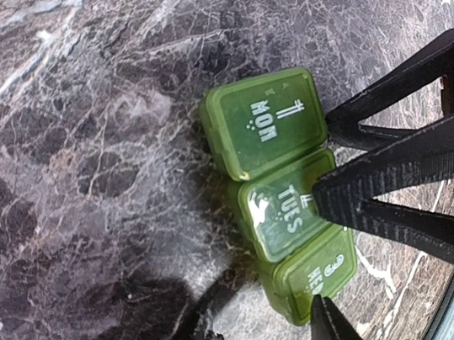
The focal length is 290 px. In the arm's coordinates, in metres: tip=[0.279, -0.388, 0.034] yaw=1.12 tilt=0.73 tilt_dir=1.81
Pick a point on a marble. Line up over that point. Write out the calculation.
Marble: at (118, 241)
Where the gripper would land: (265, 311)
Error right in the picture ≈ -0.043 m
Error up in the picture ≈ 0.028 m
Picture right, in the arm's axes = (cos(yaw), sin(yaw)) = (cos(1.12), sin(1.12)) = (0.436, 0.900)
Picture up, in the arm's axes = (-sin(yaw), cos(yaw)) = (-0.900, 0.436)
Move = error right × picture right + error up × picture up = -0.043 × (0.436, 0.900) + 0.028 × (-0.900, 0.436) = (-0.044, -0.026) m
Target = tip + move = (0.279, -0.388) + (-0.044, -0.026) = (0.235, -0.414) m
Distance to move = √((-0.044)² + (-0.026)²) = 0.051 m
Lined up to begin with (within 0.02 m)? 0.051 ≥ 0.02, so no
